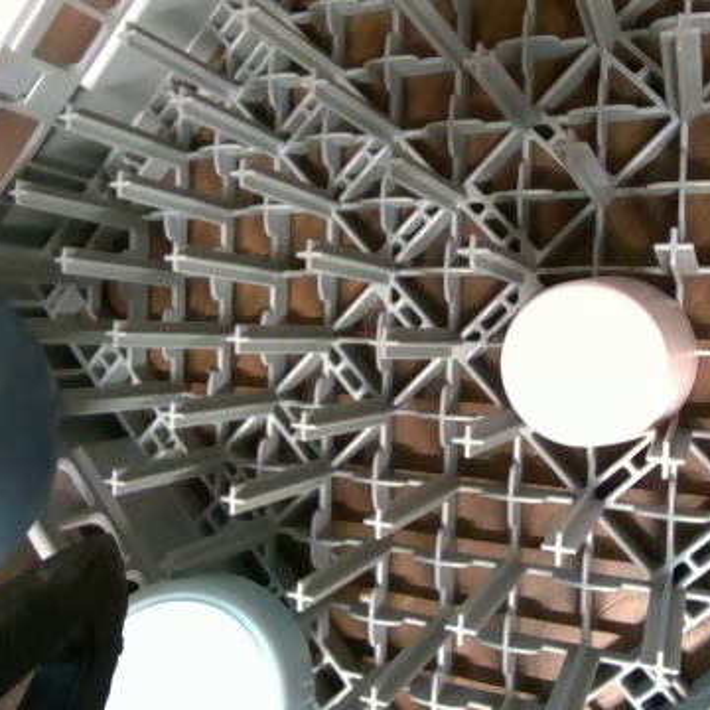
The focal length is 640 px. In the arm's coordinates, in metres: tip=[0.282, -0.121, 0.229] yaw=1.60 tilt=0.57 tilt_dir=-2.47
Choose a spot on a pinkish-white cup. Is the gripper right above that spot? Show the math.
Pinkish-white cup: at (600, 357)
Where the gripper would land: (597, 458)
Error right in the image ≈ 0.002 m
Error up in the image ≈ 0.035 m
Image right, in the arm's axes = (cos(yaw), sin(yaw)) = (cos(1.60), sin(1.60)) = (-0.029, 1.000)
Image up, in the arm's axes = (-sin(yaw), cos(yaw)) = (-1.000, -0.029)
Move = error right × image right + error up × image up = 0.002 × (-0.029, 1.000) + 0.035 × (-1.000, -0.029) = (-0.035, 0.001) m
New position = tip + move = (0.282, -0.121) + (-0.035, 0.001) = (0.247, -0.120) m
Distance to move = √((-0.035)² + 0.001²) = 0.035 m
Lined up (within 0.02 m)? 0.035 ≥ 0.02, so no
